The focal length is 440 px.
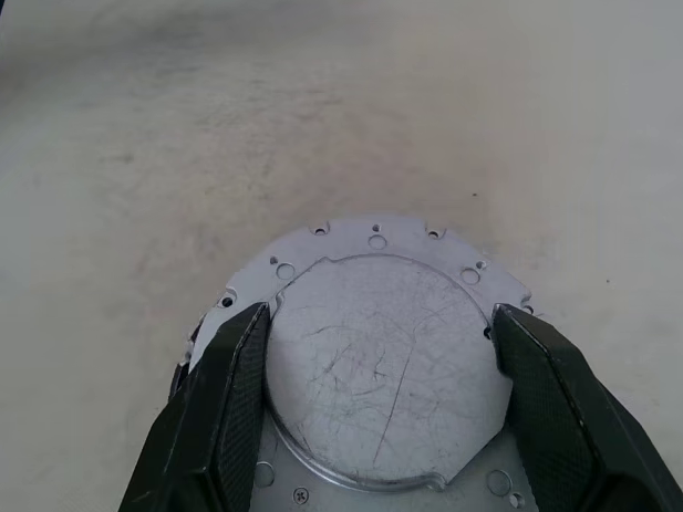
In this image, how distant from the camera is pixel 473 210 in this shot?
0.599 ft

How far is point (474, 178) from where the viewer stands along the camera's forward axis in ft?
0.64

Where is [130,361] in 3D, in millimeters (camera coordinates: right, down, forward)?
(-71, 35, 146)

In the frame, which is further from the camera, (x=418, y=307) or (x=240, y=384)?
(x=418, y=307)

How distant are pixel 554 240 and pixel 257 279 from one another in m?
0.12

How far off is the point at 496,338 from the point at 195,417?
0.07m

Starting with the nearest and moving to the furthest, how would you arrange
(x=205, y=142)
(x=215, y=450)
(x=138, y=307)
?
(x=215, y=450), (x=138, y=307), (x=205, y=142)

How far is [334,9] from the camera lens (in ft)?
0.94

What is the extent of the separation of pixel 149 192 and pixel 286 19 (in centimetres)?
15.9

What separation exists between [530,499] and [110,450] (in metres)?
0.12

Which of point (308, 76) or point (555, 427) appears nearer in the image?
point (555, 427)

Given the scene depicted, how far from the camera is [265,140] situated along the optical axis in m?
0.21

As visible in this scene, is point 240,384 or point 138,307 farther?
point 138,307

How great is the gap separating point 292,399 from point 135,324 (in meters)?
0.09

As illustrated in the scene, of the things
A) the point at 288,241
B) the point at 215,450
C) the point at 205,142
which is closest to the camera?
the point at 215,450

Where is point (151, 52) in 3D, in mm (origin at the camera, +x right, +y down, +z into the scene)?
(-115, -124, 262)

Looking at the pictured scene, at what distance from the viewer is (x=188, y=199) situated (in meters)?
0.19

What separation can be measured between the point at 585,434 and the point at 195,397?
0.06 metres

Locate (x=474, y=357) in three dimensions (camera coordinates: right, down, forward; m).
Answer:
(0.029, 0.022, 0.097)

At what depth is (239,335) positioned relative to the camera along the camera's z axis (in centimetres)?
8.6

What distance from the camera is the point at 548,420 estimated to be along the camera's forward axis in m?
0.08

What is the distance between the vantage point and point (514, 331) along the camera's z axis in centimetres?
9.2

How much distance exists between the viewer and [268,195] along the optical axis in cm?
19.0
